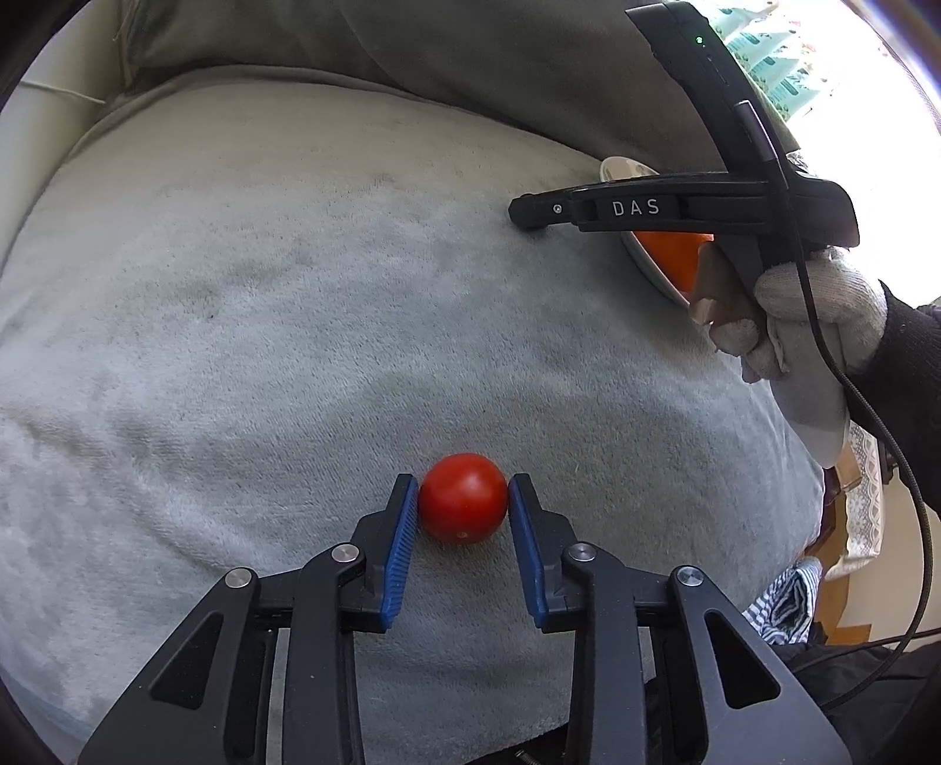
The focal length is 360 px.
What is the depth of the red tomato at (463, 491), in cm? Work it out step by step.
Real size ≈ 3.1 cm
Edges: (463, 453), (463, 545)
Size in the image = 545 − 453 = 92 px
Distance from the camera = focal length × real size ÷ size in the image = 360 × 3.1 ÷ 92 = 12.1 cm
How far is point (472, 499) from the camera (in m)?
0.110
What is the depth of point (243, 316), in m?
0.130
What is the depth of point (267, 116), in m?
0.169
